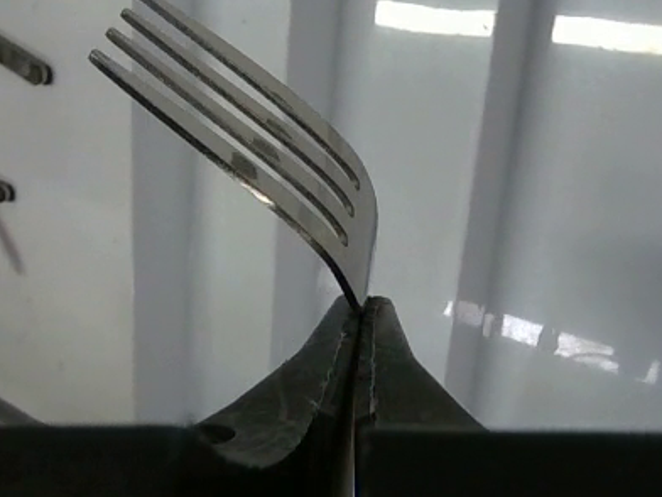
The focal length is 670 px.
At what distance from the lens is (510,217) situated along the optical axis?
0.242m

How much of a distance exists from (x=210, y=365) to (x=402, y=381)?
274 mm

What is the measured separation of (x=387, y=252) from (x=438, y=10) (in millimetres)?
98

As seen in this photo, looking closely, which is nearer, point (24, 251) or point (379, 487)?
point (379, 487)

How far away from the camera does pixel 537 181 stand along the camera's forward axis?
233mm

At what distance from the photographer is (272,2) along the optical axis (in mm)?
281

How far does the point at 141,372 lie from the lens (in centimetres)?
33.9

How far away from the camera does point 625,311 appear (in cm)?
22.5

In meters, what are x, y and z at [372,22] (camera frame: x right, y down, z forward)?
(0.016, -0.088, 0.256)

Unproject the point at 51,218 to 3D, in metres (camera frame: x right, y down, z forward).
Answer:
(-0.166, -0.018, 0.410)

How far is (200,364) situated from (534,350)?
0.184m

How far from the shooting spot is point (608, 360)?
0.764 feet

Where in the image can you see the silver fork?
[249,141]

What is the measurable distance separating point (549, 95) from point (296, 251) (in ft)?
0.434

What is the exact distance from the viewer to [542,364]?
0.813 feet

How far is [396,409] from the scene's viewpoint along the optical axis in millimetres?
84

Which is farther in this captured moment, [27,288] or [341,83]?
[27,288]

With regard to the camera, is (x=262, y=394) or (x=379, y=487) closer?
(x=379, y=487)
